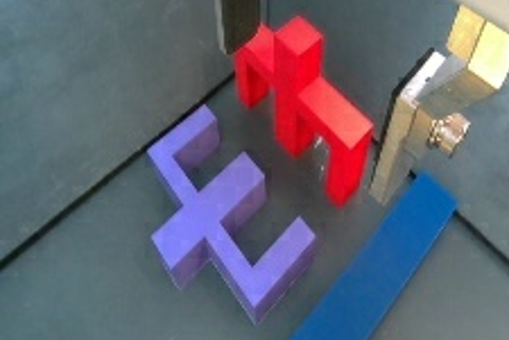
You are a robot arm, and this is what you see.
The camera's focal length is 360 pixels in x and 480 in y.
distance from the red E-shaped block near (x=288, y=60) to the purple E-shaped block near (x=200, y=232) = 13.2 cm.
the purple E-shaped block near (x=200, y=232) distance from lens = 29.5 cm.
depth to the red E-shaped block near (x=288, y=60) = 30.2 cm.
